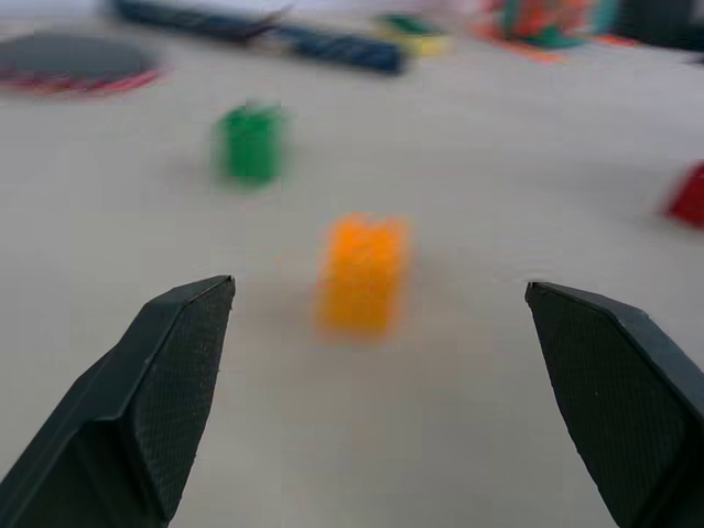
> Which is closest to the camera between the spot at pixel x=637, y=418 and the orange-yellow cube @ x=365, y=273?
It's the spot at pixel x=637, y=418.
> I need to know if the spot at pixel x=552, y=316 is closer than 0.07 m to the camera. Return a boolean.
false
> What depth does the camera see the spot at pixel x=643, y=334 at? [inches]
It's 2.7 in away.
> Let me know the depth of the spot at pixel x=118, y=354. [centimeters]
It's about 6.4 cm away.
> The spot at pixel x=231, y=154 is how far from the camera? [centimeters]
The depth is 25.8 cm.
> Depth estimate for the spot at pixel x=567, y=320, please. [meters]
0.085 m, roughly.
